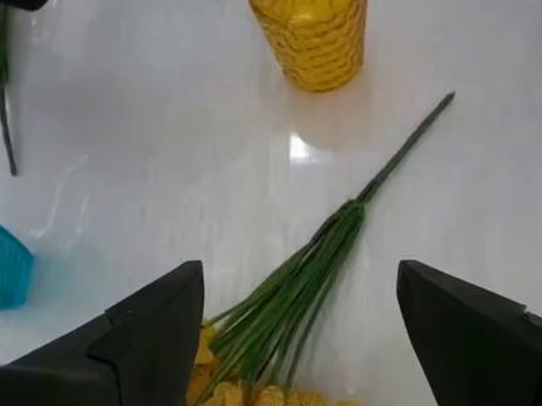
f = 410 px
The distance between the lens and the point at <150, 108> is 339 mm.
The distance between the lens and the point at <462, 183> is 255 mm.
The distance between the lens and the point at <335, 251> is 245 mm.
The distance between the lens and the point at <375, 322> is 238 mm.
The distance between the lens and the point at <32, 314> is 294 mm.
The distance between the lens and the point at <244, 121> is 311 mm.
